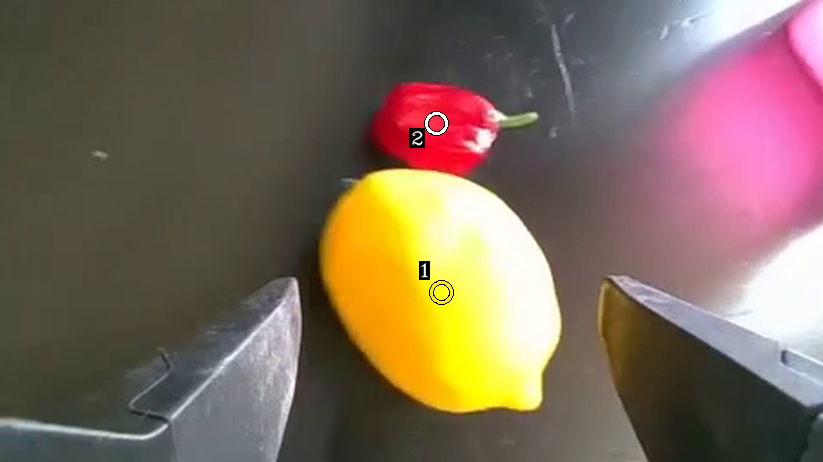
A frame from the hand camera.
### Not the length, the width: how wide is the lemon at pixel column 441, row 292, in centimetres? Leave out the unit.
5.9

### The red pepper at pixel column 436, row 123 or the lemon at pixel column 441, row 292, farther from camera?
red pepper

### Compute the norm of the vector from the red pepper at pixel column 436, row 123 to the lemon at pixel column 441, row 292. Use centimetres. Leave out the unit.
6.2

